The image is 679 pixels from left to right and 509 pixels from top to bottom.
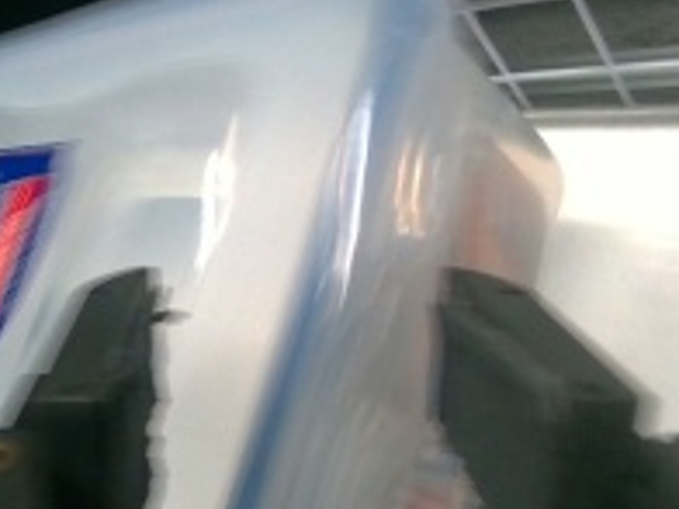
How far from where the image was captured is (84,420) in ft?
0.22

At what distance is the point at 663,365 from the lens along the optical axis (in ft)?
1.10

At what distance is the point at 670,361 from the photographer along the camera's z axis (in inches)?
13.13

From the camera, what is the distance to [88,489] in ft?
0.22
